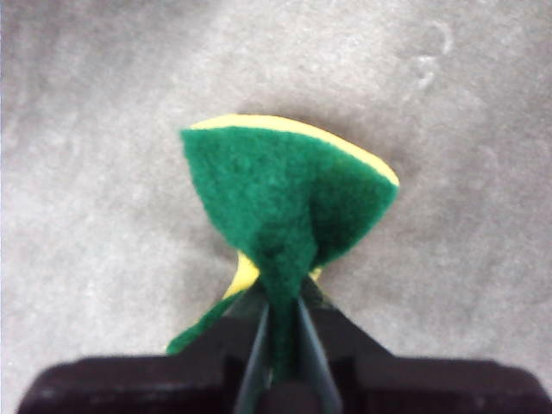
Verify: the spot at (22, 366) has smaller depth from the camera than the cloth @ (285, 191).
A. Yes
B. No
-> B
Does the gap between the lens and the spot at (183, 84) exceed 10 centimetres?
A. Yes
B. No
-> A
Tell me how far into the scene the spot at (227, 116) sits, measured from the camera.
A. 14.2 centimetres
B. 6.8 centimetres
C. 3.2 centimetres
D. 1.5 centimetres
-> A
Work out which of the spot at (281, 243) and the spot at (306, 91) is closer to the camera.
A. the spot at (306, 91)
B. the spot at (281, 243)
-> B
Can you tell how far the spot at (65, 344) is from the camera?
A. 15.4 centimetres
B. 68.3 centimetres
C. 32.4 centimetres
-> A
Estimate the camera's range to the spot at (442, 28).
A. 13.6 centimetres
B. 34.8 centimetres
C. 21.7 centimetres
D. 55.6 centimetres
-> A
